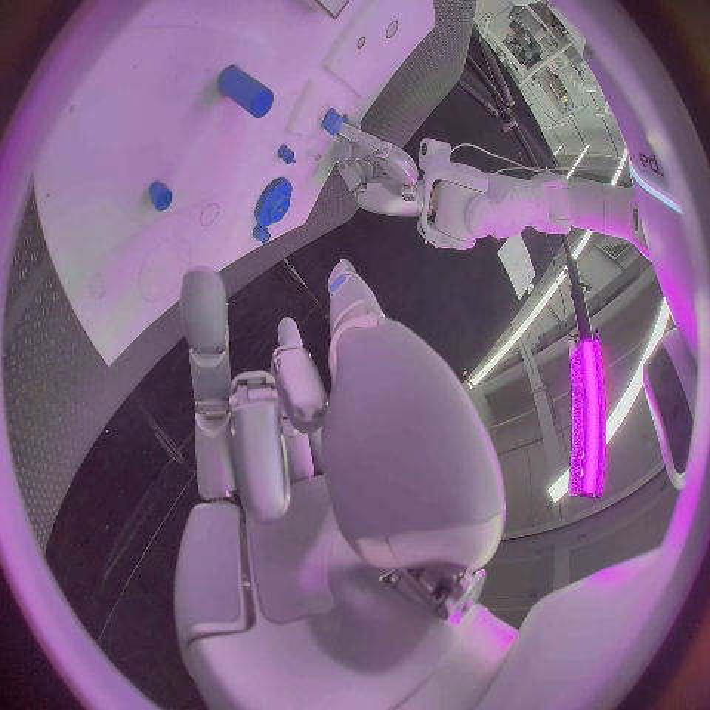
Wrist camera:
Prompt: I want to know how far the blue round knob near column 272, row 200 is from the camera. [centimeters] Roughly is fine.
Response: 22 centimeters.

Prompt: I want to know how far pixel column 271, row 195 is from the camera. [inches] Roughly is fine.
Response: 8 inches.

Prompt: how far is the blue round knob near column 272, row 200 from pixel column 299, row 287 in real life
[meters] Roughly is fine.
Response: 0.79 meters.

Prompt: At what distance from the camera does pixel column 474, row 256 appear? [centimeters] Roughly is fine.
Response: 90 centimeters.

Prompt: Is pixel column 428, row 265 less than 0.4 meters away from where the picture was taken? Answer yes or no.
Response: No.

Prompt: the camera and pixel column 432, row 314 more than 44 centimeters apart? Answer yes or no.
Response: Yes.

